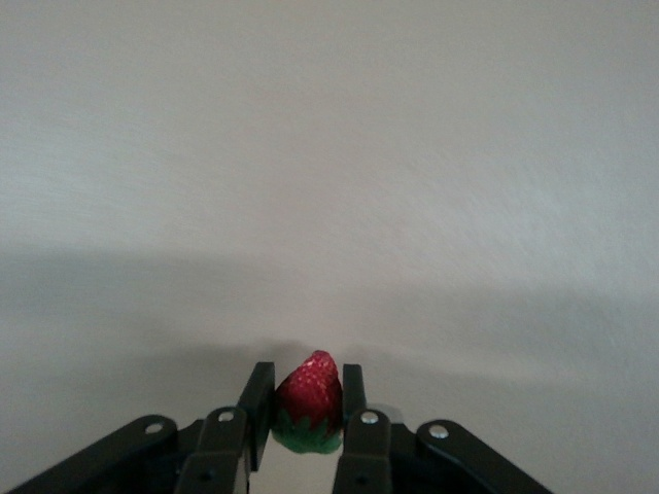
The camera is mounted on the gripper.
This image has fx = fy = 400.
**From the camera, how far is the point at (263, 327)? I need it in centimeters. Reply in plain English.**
The distance between the camera and the point at (263, 327) comes out to 20.0cm.

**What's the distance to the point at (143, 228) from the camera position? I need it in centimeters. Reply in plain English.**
Looking through the camera, the point at (143, 228) is about 19.7cm away.

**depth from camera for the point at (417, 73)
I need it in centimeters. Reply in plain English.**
The estimated depth of the point at (417, 73) from the camera is 20.2cm.

